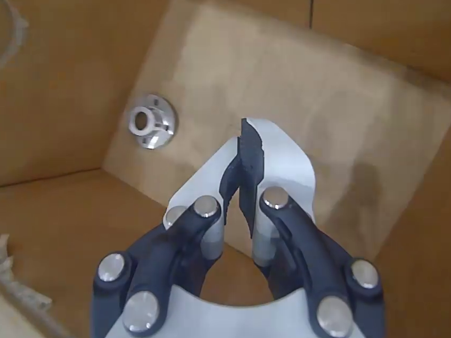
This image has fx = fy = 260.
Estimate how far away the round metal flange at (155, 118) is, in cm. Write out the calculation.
Actual size: about 4.7 cm
Opposite edges: (134, 135), (171, 107)
Size in pixels = sqrt((171 - 134)^2 + (135 - 107)^2) = 46 px
Depth = focal length * actual size / size in pixels = 260 * 4.7 / 46 = 26.6 cm
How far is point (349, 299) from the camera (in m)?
0.064
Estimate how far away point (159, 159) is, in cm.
27.6
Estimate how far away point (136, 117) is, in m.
0.265
